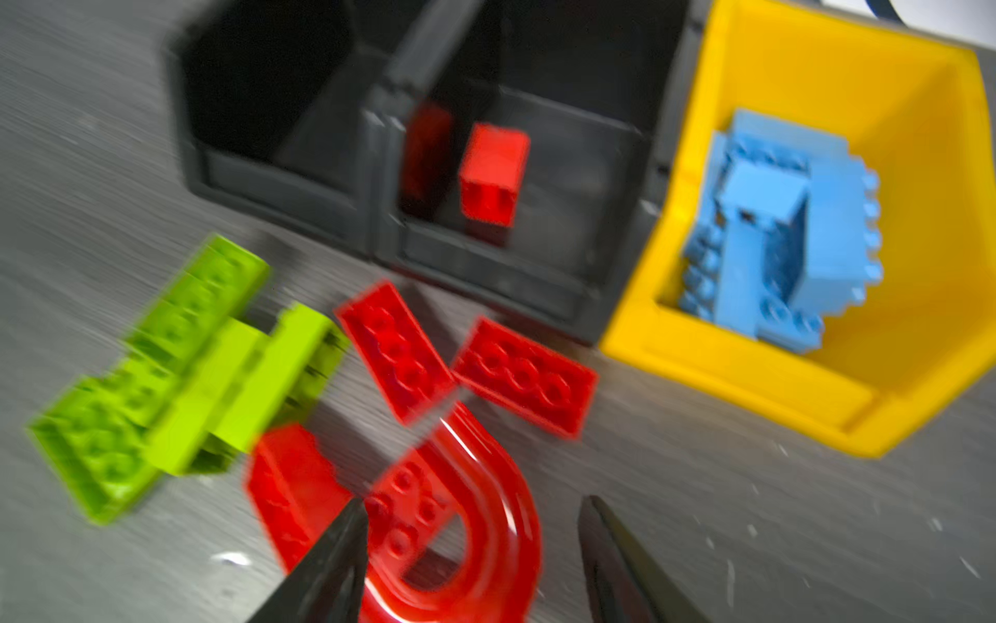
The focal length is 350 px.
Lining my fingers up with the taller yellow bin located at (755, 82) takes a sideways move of 15.5 centimeters right.
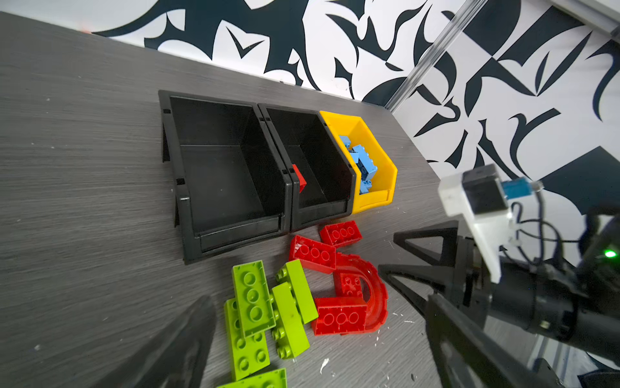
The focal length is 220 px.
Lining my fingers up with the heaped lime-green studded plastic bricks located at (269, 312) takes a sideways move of 4.8 centimeters left.
